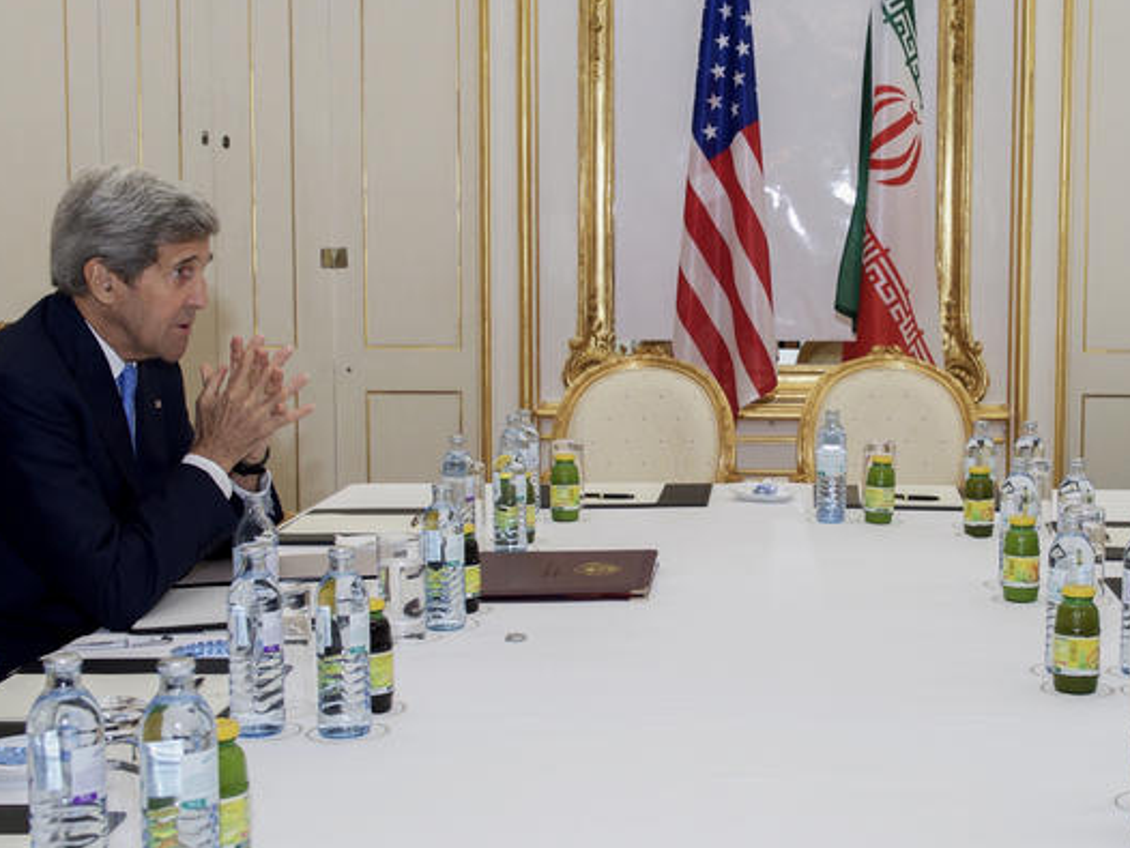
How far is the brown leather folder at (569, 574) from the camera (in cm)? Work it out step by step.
Edges: (481, 575), (655, 574)
Real span ~ 29.9 cm
Apparent span = sqrt((655 - 481)**2 + (575 - 574)**2) = 174 px
Focal length ~ 1540 px
Distance = focal length * real span / apparent span = 1540 * 29.9 / 174 = 264.6 cm
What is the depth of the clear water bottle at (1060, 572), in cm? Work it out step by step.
Edges: (1057, 521), (1053, 674)
Real span ~ 21.0 cm
Apparent span = sqrt((1057 - 1053)**2 + (674 - 521)**2) = 153 px
Distance = focal length * real span / apparent span = 1540 * 21.0 / 153 = 211.4 cm
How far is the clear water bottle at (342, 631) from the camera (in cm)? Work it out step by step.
Edges: (338, 545), (343, 739)
Real span ~ 22.9 cm
Apparent span = sqrt((343 - 338)**2 + (739 - 545)**2) = 194 px
Distance = focal length * real span / apparent span = 1540 * 22.9 / 194 = 181.8 cm
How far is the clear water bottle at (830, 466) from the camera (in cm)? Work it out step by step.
Edges: (830, 409), (830, 523)
Real span ~ 24.5 cm
Apparent span = 523 - 409 = 114 px
Distance = focal length * real span / apparent span = 1540 * 24.5 / 114 = 331.0 cm
